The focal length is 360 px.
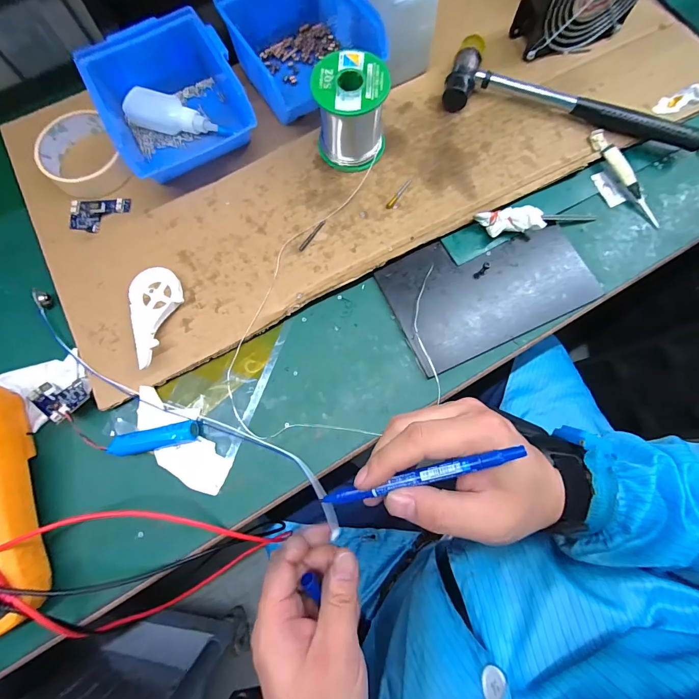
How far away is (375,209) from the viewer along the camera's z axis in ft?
1.16

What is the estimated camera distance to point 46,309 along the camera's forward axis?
1.109 ft

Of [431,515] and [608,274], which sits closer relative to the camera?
[431,515]

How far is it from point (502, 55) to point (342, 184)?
24.2 centimetres

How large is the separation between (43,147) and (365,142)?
32.3 cm

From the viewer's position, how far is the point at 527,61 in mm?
393

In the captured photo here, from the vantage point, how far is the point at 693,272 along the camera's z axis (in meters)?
0.65

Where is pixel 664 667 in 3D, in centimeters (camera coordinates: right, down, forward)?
(16.2, 16.3, 18.3)

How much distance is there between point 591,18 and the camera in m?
0.36

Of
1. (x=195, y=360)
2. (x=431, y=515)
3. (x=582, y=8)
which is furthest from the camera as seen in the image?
(x=582, y=8)

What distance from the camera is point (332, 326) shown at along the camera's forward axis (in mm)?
338

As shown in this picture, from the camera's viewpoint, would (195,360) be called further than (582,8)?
No

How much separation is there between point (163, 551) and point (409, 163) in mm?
424

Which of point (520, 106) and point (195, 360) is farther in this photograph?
point (520, 106)

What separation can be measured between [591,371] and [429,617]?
798 millimetres

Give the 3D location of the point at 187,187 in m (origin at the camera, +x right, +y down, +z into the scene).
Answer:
(-0.168, -0.168, 0.369)

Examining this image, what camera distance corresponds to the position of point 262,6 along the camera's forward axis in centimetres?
36.6

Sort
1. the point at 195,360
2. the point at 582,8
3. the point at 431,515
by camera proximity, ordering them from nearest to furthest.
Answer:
1. the point at 431,515
2. the point at 195,360
3. the point at 582,8

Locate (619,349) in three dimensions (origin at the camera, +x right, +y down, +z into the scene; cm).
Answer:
(60.6, 0.1, 79.9)

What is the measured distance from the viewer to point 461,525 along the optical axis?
199 millimetres

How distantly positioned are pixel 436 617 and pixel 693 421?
2.443 feet

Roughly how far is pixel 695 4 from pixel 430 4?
358 millimetres

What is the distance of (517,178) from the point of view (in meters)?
0.36
